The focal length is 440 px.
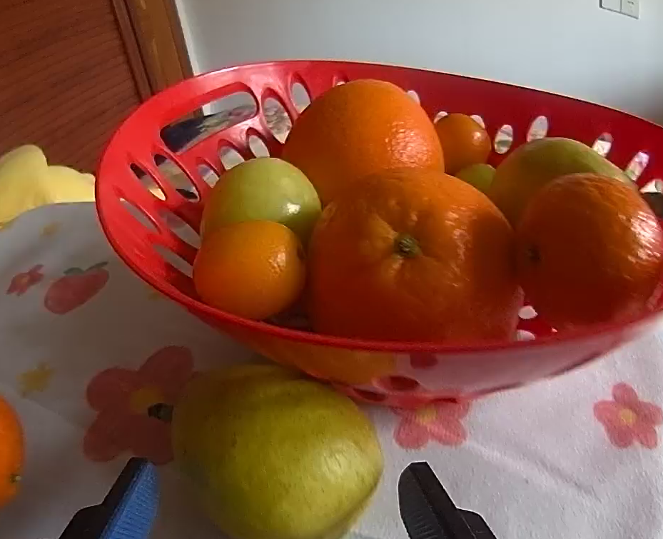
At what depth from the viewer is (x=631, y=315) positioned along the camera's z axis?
91 mm

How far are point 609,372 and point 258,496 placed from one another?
0.546 ft

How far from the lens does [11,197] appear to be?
1.668 ft

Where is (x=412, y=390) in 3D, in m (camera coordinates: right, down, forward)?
(0.020, 0.028, 0.102)

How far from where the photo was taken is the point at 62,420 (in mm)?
169

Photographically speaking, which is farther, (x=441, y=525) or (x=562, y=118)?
(x=562, y=118)

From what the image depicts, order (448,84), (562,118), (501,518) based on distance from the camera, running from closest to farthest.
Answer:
(501,518) → (562,118) → (448,84)

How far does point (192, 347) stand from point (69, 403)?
0.223ft

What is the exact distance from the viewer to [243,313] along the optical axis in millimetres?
128

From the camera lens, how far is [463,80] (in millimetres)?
242

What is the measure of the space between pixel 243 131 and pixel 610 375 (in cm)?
22.2

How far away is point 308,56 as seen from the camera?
186.2cm

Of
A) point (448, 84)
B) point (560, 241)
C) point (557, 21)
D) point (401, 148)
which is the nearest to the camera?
point (560, 241)

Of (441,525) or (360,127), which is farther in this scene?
(360,127)

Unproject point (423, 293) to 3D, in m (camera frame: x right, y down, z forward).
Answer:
(0.023, 0.006, 0.111)

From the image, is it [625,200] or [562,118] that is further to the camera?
[562,118]

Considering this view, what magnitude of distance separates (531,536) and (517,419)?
0.049 metres

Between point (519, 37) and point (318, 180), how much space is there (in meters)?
1.791

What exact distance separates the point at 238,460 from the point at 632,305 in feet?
0.347

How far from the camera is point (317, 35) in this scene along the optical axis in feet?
5.846

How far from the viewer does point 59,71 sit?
0.793m

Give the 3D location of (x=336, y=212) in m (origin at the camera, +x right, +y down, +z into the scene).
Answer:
(0.002, -0.017, 0.130)

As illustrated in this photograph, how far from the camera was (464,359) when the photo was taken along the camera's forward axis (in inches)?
2.94
